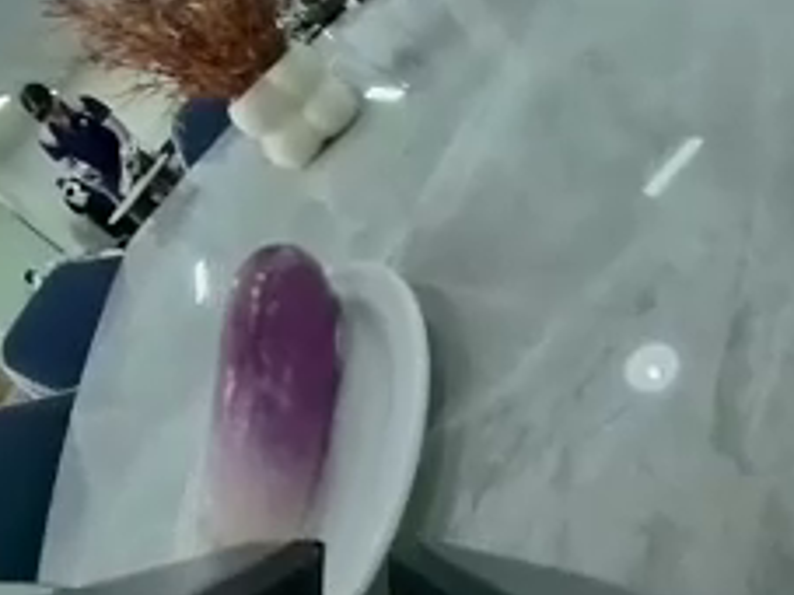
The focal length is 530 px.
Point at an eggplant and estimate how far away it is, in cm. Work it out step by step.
Pixel: (278, 337)
Edges: (218, 391), (333, 404)
Size in the image = √((333 − 218)² + (404 − 391)²) = 116 px
True size ≈ 4.3 cm
Depth = focal length × true size / size in the image = 530 × 4.3 / 116 = 19.6 cm
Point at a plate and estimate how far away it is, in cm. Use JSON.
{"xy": [355, 453], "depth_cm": 18.7}
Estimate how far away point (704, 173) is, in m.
0.151
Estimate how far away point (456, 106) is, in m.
0.315
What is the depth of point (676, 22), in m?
0.207
